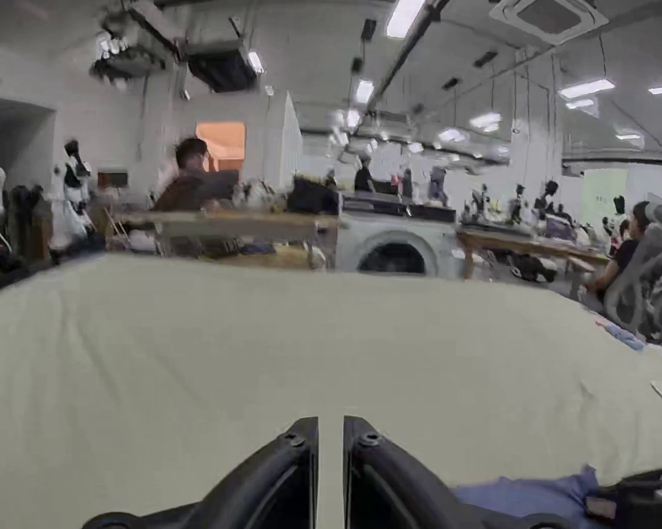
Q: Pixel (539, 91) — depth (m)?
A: 4.889 m or so.
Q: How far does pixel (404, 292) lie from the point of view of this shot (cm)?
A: I'd say 85.2 cm.
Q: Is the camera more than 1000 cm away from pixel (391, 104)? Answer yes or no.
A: No
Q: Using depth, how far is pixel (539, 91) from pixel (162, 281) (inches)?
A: It comes to 311.6 in.
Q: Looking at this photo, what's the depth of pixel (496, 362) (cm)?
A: I'd estimate 46.4 cm.
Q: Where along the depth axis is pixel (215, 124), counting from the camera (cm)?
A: Estimated at 552.8 cm.
